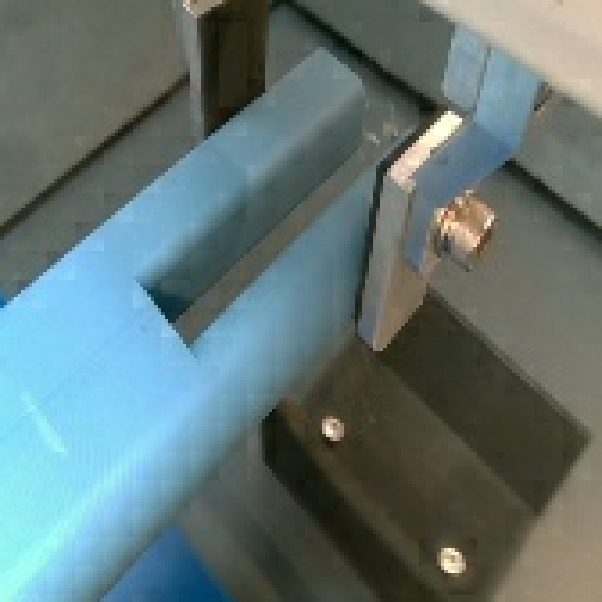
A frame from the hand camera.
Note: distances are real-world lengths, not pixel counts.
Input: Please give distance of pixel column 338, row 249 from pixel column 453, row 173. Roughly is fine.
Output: Somewhere around 34 mm.
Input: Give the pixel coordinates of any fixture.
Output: column 424, row 496
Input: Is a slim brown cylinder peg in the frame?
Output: no
